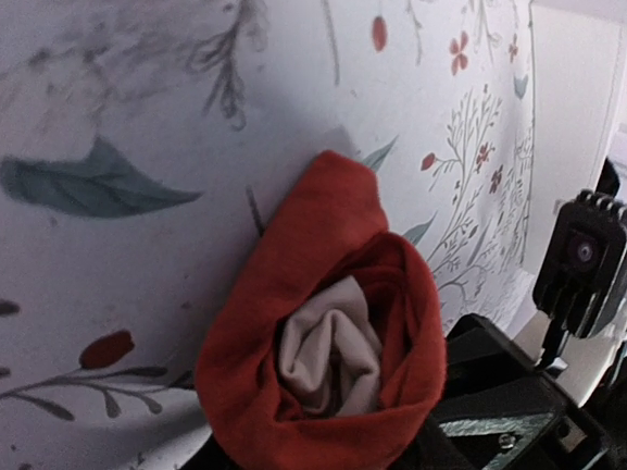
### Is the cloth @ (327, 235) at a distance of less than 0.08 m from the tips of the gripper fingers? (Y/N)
Y.

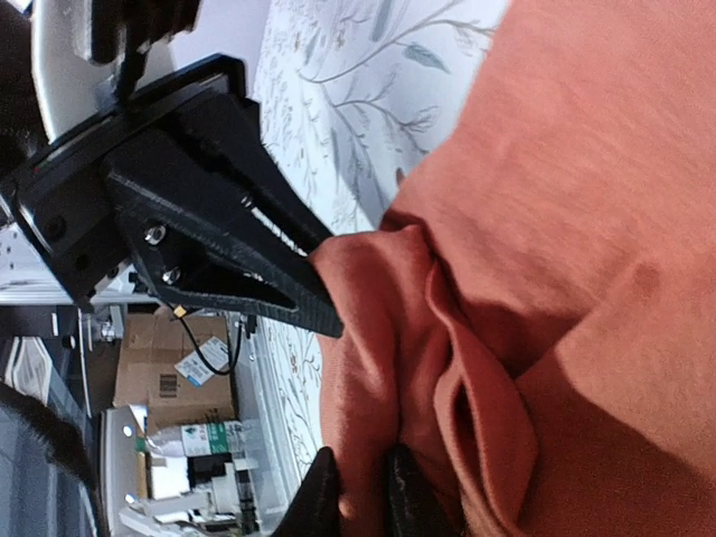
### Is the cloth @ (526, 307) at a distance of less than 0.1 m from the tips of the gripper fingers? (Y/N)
Y.

